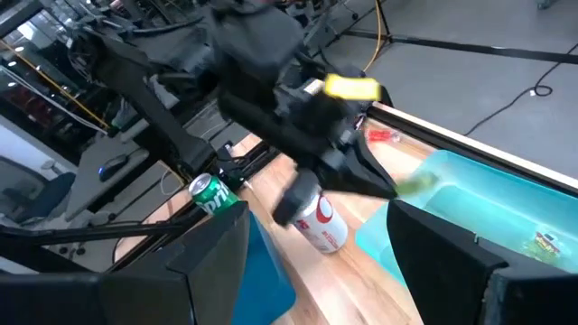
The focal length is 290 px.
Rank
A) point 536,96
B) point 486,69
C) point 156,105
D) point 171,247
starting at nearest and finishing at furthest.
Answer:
point 171,247 → point 156,105 → point 536,96 → point 486,69

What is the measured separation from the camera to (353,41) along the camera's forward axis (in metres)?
3.028

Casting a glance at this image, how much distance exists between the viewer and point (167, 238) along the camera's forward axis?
2.345ft

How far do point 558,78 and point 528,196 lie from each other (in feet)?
5.518

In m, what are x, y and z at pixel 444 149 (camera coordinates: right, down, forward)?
(0.254, -0.023, 0.492)

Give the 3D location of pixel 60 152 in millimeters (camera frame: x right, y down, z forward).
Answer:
(-2591, -119, 3193)

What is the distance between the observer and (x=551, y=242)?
1.088 feet

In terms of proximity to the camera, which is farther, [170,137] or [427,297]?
[170,137]

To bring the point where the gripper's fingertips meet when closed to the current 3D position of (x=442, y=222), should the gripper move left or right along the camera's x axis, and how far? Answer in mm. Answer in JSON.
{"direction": "right", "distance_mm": 33}

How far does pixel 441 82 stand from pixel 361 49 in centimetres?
109.3

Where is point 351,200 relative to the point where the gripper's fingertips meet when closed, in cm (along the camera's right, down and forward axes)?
(9.3, 5.0, 42.0)

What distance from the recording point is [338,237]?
456mm

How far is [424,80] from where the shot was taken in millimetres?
2061

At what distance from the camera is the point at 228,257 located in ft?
0.264

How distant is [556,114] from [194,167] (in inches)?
66.34

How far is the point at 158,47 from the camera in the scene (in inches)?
13.07

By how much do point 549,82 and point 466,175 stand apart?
1.636 meters

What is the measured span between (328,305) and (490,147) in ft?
1.137

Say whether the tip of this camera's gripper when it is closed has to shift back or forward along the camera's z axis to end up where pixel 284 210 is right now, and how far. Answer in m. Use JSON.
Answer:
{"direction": "forward", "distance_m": 0.143}

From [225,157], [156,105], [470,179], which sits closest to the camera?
[470,179]

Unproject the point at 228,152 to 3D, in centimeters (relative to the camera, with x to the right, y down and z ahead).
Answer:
(-18.9, -3.1, 84.1)

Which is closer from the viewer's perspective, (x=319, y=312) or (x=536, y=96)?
(x=319, y=312)

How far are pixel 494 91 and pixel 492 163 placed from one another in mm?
1575

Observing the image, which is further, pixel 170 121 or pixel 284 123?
pixel 170 121

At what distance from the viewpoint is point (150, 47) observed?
0.337 meters

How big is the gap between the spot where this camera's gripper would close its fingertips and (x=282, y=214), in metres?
0.151

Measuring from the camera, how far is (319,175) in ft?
0.900
